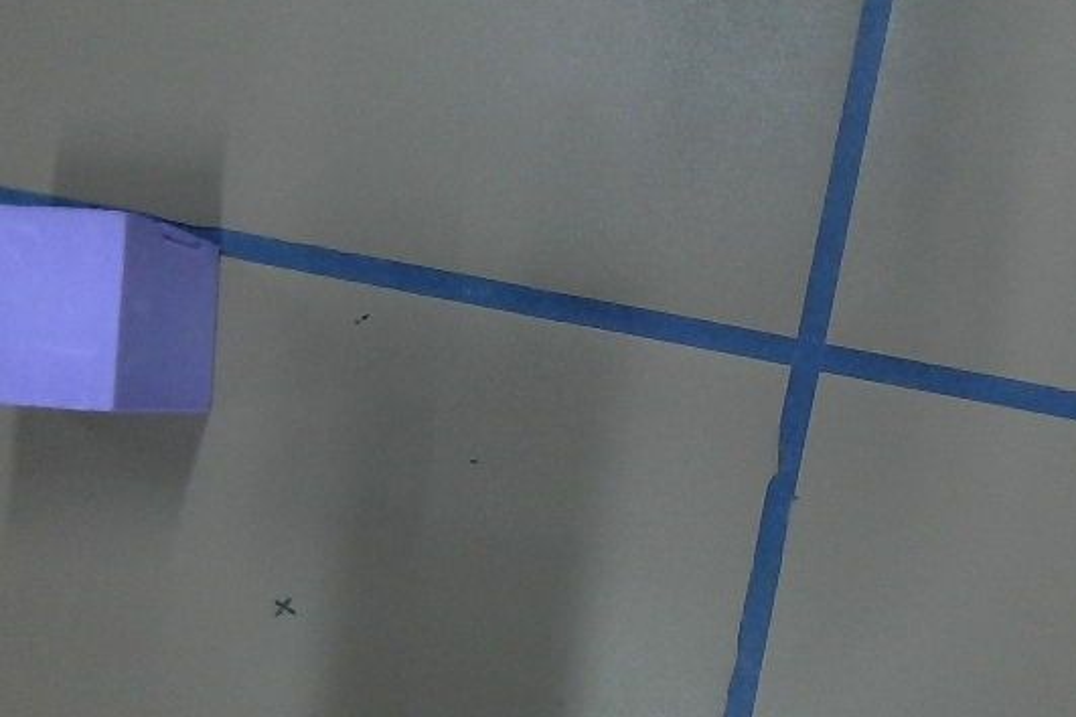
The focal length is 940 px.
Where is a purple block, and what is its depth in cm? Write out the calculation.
Location: (106, 292)
Edges: (105, 410), (110, 212)
Span in pixels = sqrt((110 - 105)**2 + (410 - 212)**2) = 198 px
True span ~ 5.9 cm
Depth = focal length * true span / span in pixels = 940 * 5.9 / 198 = 28.0 cm
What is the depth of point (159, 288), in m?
0.30
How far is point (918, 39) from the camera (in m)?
0.33
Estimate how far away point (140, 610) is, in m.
0.33
